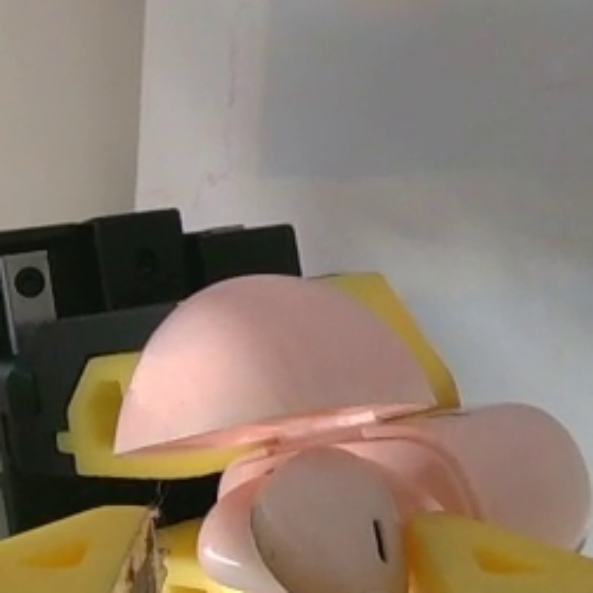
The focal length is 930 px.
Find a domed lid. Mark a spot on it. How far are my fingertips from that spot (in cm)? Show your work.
Where the fingertips would meet: at (282, 550), depth: about 9.4 cm
Domed lid: at (256, 360), depth: about 9.7 cm
Ahead = object depth - fingertip depth = 9.7 - 9.4 = 0.3 cm
Right of the fingertips: about -0.3 cm
Down from the fingertips: about -1.9 cm
Straight-line distance = sqrt(ahead^2 + right^2 + down^2) = sqrt(0.3^2 + (-0.3)^2 + (-1.9)^2) = 1.9 cm
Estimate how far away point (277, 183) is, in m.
0.445
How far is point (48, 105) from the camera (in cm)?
73.1
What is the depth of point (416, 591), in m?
0.087
